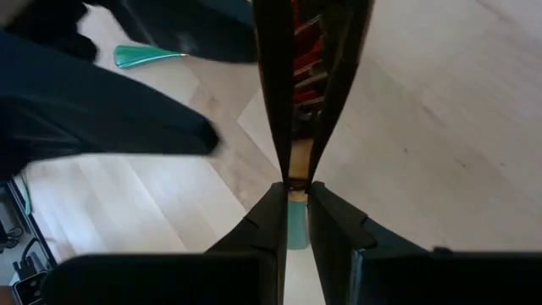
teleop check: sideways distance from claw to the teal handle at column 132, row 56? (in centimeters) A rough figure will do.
left by 14
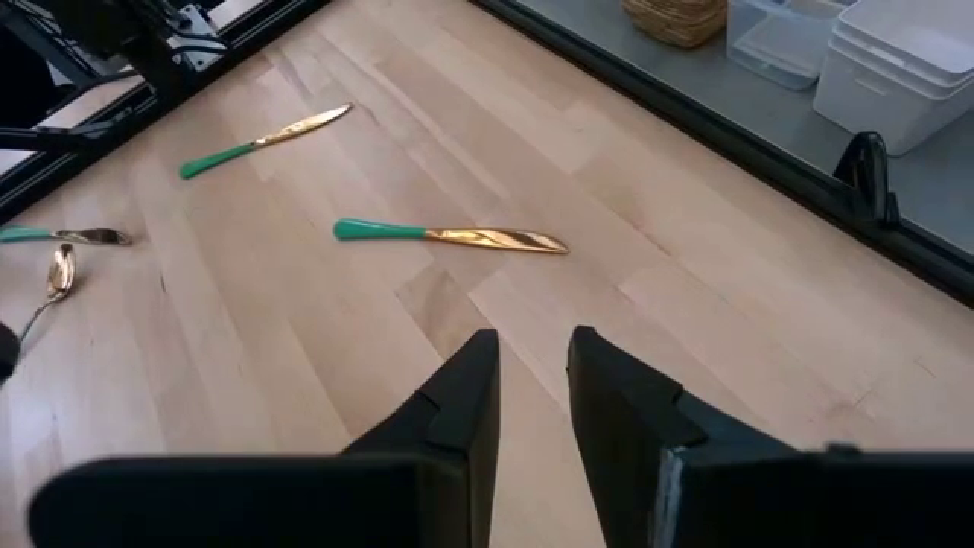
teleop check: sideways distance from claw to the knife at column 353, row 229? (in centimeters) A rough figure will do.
left by 14
